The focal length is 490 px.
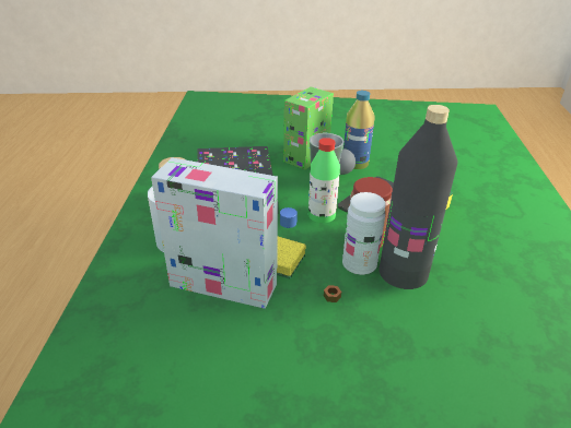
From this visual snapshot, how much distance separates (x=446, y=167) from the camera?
2.309 feet

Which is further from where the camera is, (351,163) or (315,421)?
(351,163)

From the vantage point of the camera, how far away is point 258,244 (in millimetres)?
721

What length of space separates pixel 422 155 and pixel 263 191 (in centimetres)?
23.5

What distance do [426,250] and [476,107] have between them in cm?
85.8

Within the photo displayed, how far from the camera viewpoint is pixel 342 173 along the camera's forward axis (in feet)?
3.670

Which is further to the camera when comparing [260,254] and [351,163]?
[351,163]

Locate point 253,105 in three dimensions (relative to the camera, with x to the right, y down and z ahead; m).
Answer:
(-0.094, -0.318, 1.451)

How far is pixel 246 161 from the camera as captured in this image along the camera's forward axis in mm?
1128

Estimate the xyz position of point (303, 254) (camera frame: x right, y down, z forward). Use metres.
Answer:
(0.033, 0.074, 0.892)

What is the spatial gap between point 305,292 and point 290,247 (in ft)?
0.305

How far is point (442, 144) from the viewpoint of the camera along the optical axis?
2.287 feet

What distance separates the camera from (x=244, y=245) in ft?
2.396

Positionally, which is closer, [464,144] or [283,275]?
[283,275]

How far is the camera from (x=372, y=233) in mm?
805

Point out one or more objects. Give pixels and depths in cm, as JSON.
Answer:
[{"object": "jar", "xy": [363, 233], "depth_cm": 80.4}, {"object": "bottle", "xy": [418, 202], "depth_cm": 73.4}]

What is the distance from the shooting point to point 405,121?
4.536ft

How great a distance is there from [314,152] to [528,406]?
609mm
